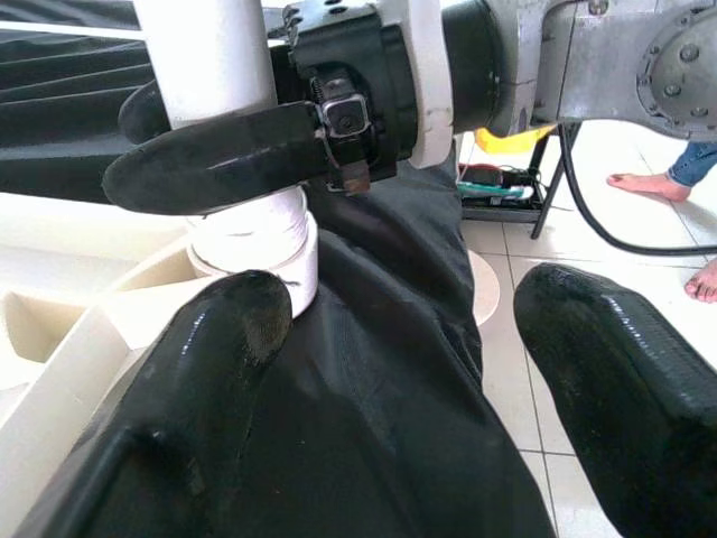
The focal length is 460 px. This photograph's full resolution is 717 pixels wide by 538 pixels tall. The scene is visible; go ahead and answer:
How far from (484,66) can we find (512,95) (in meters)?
0.01

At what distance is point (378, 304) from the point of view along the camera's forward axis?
24.0 centimetres

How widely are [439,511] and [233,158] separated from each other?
14.3 centimetres

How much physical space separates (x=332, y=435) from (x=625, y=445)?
5.32 inches

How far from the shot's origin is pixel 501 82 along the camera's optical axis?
139mm

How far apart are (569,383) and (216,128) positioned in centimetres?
10.7

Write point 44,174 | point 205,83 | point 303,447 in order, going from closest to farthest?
point 205,83 → point 303,447 → point 44,174

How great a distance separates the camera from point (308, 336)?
0.725ft

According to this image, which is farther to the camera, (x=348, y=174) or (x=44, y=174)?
(x=44, y=174)

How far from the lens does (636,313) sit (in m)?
0.07

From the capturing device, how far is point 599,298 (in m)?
0.07

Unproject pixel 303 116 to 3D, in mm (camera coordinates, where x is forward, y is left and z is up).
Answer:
(124, 16, 42)

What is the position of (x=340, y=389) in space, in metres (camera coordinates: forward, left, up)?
(0.199, 0.010, -0.052)

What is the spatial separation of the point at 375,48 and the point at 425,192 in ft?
0.70

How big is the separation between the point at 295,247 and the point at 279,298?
0.11m

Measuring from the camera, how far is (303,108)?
0.12m

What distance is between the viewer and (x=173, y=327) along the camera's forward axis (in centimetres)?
7.2

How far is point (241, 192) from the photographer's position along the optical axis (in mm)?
132

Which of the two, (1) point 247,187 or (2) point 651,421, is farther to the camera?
(1) point 247,187

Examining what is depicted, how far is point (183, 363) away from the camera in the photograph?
6.4cm

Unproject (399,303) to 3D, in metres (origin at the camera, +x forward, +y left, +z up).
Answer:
(0.241, -0.019, -0.017)

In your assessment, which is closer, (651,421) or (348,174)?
(651,421)

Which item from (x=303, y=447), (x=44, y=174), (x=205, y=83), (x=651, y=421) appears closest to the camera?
(x=651, y=421)
